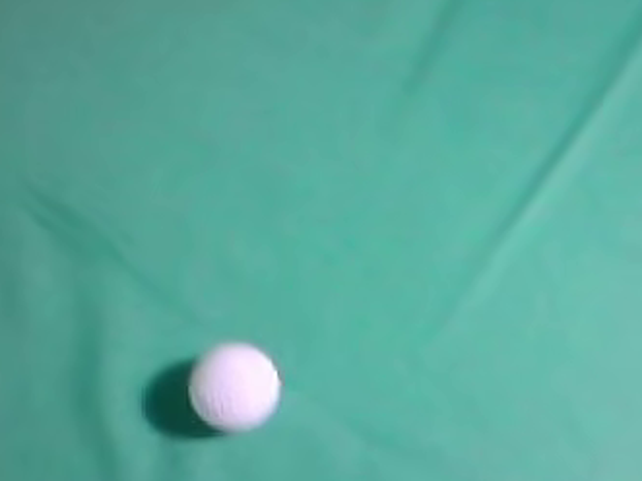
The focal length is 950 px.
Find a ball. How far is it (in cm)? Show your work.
Position in the image: (233, 383)
Opposite edges: (189, 387), (280, 387)
Apparent size = 280 − 189 = 91 px
True size ≈ 4.1 cm
Distance = focal length × true size ÷ apparent size = 950 × 4.1 ÷ 91 = 42.8 cm
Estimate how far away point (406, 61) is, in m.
0.518
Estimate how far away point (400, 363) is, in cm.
46.5
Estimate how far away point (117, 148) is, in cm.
49.4
